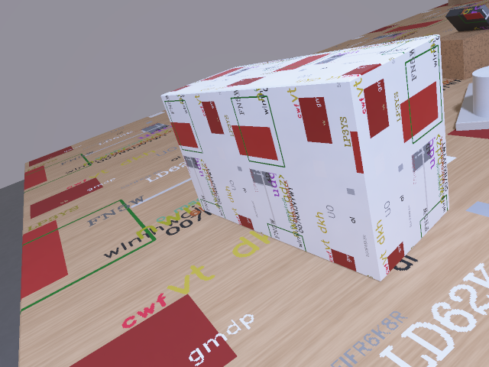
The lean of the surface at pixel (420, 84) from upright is 0 degrees.
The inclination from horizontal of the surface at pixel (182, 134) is 90 degrees.
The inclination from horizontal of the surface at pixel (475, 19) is 51 degrees.
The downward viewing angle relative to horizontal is 23 degrees.
